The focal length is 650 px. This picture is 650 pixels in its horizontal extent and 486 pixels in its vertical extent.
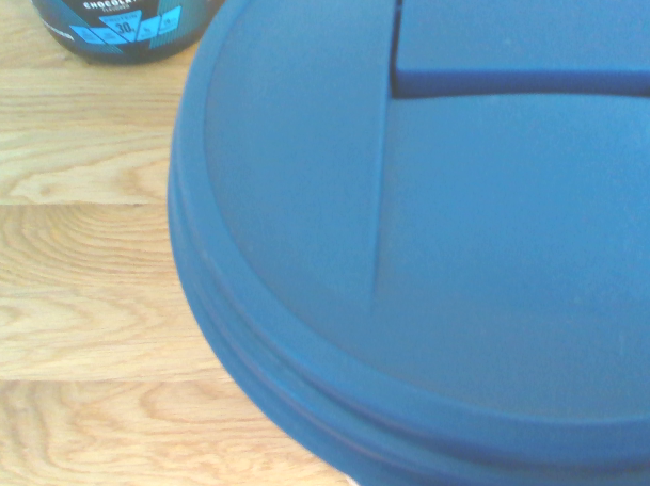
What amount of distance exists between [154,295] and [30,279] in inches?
2.60

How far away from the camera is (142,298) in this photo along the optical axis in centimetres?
32.6

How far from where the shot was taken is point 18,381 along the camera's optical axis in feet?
1.022

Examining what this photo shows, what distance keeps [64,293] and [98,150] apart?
0.087 metres

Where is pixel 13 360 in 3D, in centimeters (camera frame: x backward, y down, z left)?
(-31.6, 5.7, 15.0)

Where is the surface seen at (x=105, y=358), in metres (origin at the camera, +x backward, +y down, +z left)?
(-0.313, 0.055, 0.105)

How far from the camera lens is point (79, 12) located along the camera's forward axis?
0.349m

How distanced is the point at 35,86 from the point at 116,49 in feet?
0.198

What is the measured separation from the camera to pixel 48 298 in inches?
12.98

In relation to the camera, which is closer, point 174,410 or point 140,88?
point 174,410

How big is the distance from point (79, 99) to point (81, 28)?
44 mm

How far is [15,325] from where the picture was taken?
1.065 feet

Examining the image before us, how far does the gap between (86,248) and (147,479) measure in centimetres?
12.3

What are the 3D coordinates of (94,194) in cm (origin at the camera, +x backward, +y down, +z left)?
(-35.6, -2.7, 12.6)

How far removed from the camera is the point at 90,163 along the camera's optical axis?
0.366m

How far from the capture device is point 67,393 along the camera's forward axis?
0.307 metres

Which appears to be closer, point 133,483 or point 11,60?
point 133,483

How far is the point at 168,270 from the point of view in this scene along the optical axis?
332 mm

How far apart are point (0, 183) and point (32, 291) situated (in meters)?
0.073

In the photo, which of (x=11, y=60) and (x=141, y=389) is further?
(x=11, y=60)

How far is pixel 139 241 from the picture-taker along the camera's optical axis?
341mm
